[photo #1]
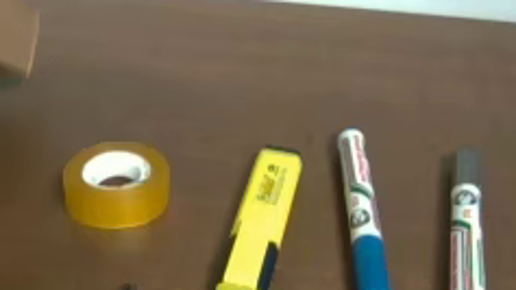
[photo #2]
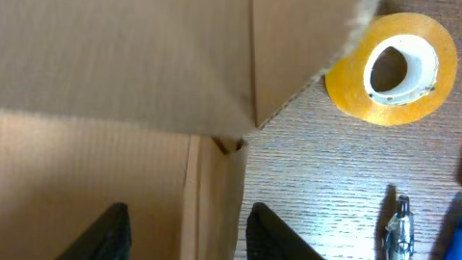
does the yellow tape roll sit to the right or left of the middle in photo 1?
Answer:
left
